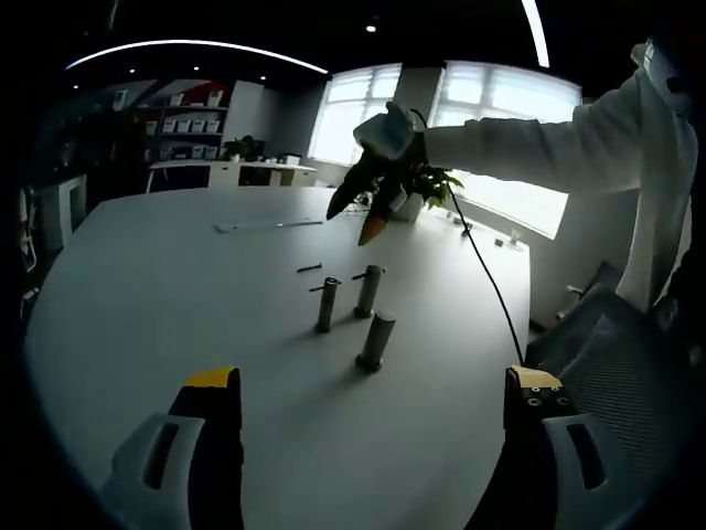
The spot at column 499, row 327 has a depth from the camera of 349 millimeters.
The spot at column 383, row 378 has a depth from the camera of 213 millimeters.
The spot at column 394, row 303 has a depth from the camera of 348 millimeters.
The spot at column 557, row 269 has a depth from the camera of 1810 millimeters.
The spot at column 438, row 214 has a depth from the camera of 1465 millimeters.
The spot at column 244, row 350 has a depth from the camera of 195 millimeters.
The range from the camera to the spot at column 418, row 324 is 311 millimeters.
